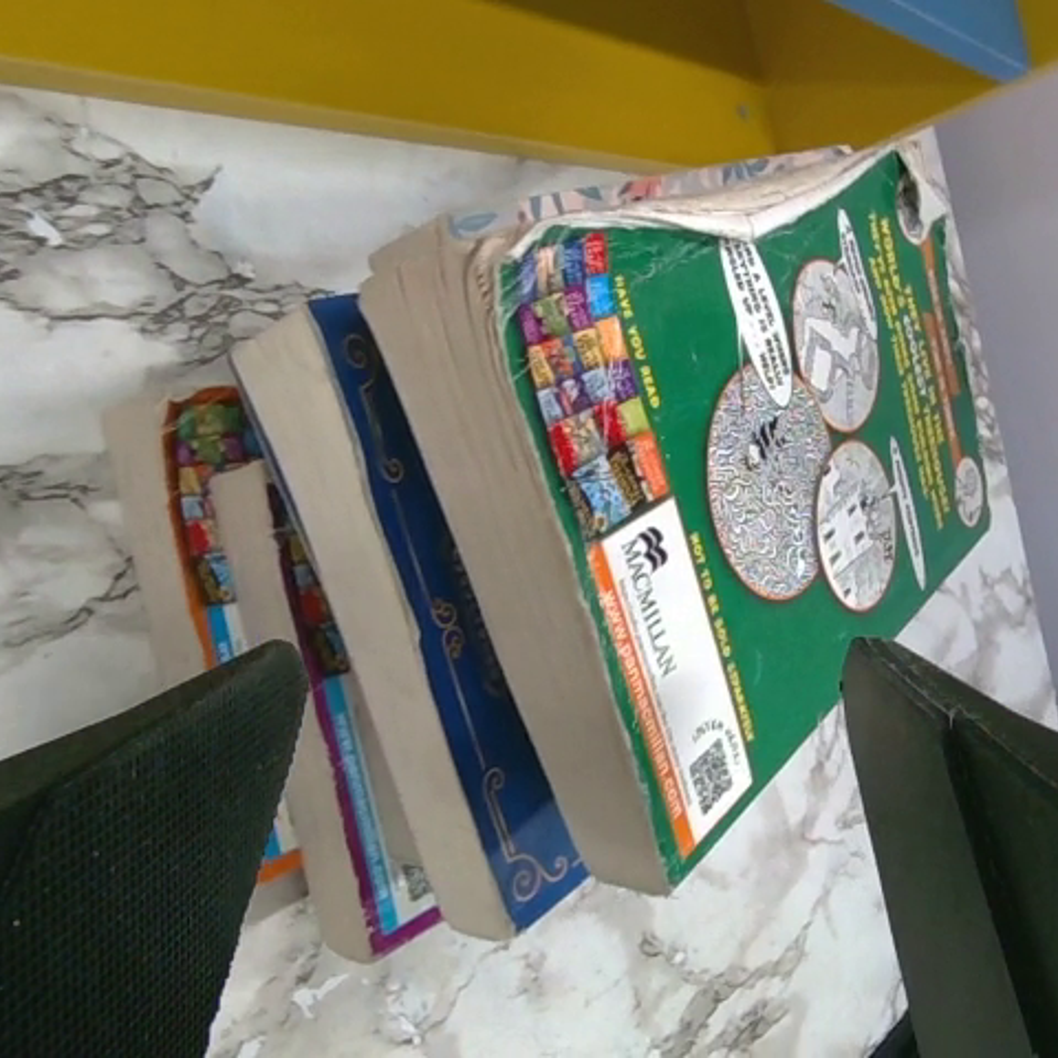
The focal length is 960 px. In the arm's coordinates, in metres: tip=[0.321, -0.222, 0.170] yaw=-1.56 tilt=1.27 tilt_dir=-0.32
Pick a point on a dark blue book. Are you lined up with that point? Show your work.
Dark blue book: at (437, 662)
Going straight down, the gripper lands at: (161, 714)
Gap right in the image ≈ 0.019 m
Gap up in the image ≈ 0.007 m
Image right, in the arm's axes = (cos(yaw), sin(yaw)) = (cos(-1.56), sin(-1.56)) = (0.011, -1.000)
Image up, in the arm's axes = (-sin(yaw), cos(yaw)) = (1.000, 0.011)
Move = gap right * image right + gap up * image up = 0.019 * (0.011, -1.000) + 0.007 * (1.000, 0.011) = (0.007, -0.019) m
Goal = tip + move = (0.321, -0.222) + (0.007, -0.019) = (0.328, -0.241) m
Distance to move = sqrt(0.007^2 + (-0.019)^2) = 0.02025 m
Lined up (within 0.02 m)? 0.02025 >= 0.02, so no
